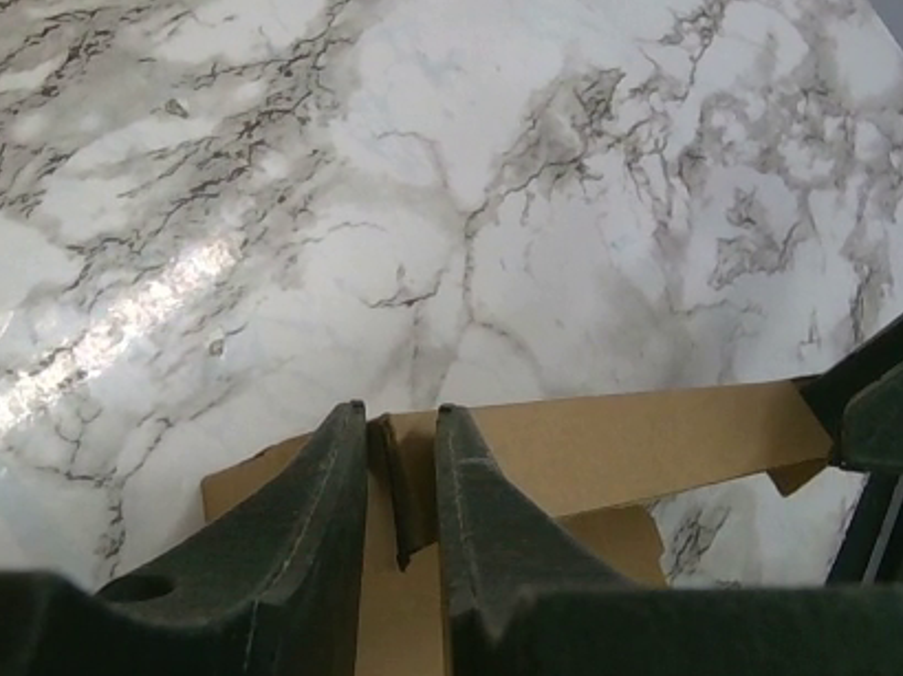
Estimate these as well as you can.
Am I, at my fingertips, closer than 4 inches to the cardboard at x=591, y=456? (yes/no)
yes
